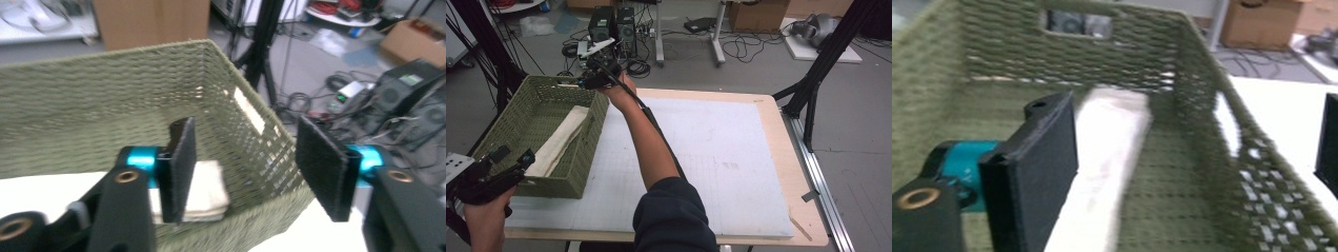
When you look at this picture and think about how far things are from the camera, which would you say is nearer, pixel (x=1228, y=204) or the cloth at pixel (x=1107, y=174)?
pixel (x=1228, y=204)

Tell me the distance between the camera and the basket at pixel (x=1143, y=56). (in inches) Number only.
17.5

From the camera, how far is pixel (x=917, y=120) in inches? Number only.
12.6

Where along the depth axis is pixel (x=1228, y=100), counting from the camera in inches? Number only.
11.2

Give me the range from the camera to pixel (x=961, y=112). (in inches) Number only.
15.8

